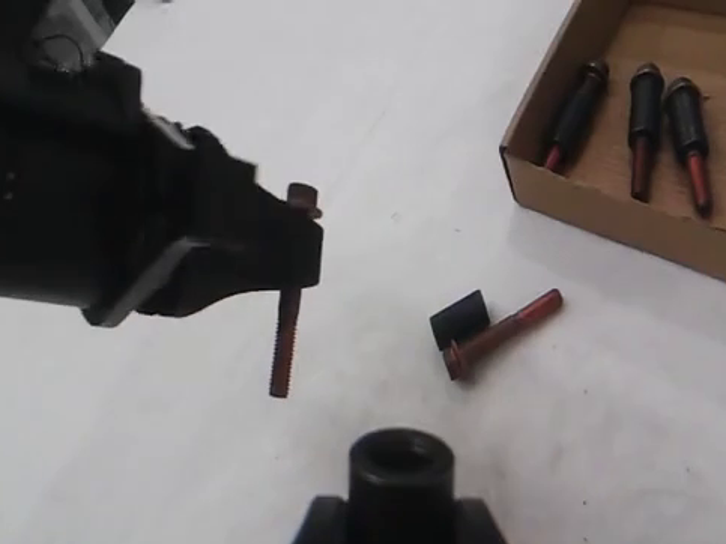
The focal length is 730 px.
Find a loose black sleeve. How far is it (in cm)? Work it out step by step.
Location: (459, 319)
Endpoints: (434, 336), (486, 307)
Span in the image = sqrt((486 - 434)^2 + (336 - 307)^2) = 60 px
Actual span: about 3.1 cm
Depth = focal length * actual span / span in the image = 730 * 3.1 / 60 = 37.7 cm
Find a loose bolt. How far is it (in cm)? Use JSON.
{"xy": [507, 332], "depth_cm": 36.9}
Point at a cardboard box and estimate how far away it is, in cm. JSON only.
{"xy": [629, 226], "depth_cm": 35.6}
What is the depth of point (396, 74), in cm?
51.4
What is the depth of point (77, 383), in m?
0.480
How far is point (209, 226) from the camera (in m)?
0.221
